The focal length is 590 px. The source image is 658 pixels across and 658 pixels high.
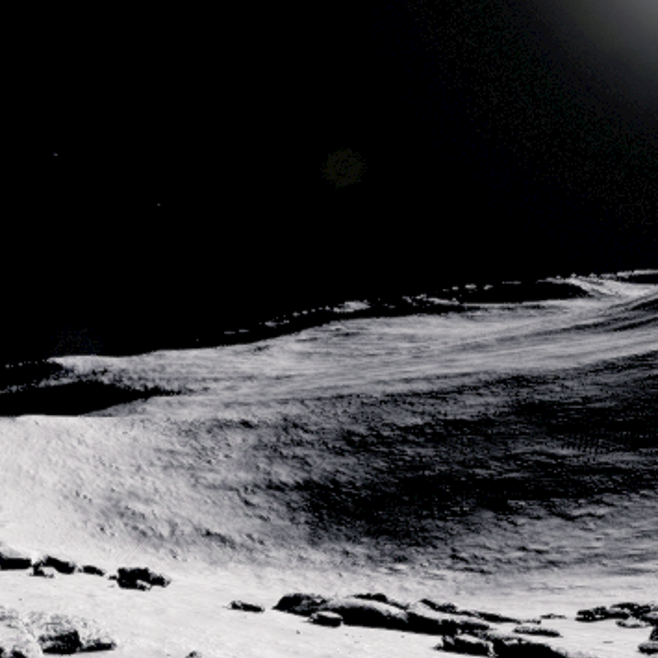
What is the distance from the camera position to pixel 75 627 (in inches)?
238

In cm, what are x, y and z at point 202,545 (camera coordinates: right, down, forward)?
(-1147, 1868, 5341)

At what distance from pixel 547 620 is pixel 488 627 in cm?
937

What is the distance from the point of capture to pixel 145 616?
9044 mm

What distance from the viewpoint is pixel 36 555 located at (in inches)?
544

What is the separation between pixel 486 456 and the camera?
67.2m

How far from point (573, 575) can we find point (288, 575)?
1890 centimetres

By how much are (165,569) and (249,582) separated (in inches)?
329

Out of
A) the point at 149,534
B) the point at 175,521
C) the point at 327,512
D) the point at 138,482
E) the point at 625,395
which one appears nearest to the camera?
the point at 149,534

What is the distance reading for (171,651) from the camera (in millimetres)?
6667

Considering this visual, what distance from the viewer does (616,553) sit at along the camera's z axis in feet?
131

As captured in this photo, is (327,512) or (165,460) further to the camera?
(165,460)

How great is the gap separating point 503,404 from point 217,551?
152 ft

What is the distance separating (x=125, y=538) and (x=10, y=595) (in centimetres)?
4712

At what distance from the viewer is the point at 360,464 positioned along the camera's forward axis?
72.5 metres

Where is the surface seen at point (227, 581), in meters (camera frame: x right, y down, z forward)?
(-7.16, 16.45, 41.10)

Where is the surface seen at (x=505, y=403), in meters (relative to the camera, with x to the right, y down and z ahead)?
(22.14, 9.28, 85.87)

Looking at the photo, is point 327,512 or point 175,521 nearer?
point 175,521

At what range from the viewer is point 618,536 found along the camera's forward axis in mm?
42893

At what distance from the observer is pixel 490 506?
54.9 m

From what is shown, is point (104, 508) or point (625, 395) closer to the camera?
point (104, 508)

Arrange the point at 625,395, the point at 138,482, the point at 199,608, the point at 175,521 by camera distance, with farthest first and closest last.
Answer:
1. the point at 625,395
2. the point at 138,482
3. the point at 175,521
4. the point at 199,608

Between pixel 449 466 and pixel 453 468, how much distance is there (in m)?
0.76
